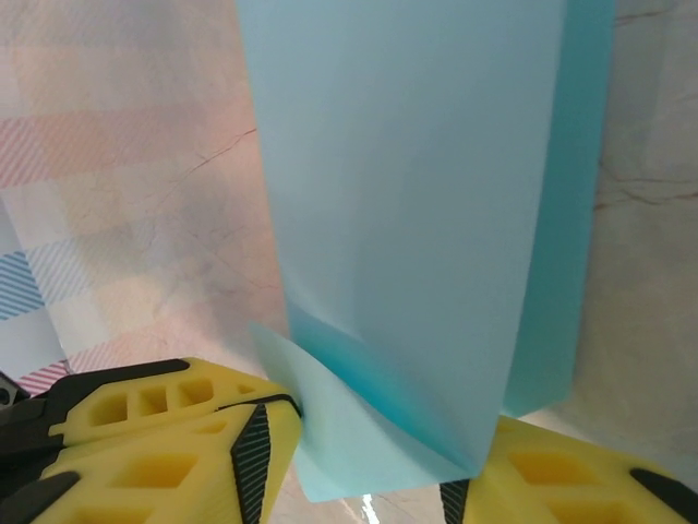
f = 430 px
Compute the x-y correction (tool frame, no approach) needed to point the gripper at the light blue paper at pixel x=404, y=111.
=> Right: 1.1 centimeters; up: 6.2 centimeters
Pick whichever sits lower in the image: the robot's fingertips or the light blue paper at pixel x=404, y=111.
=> The robot's fingertips
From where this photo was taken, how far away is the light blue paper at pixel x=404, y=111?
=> ~8.6 centimeters
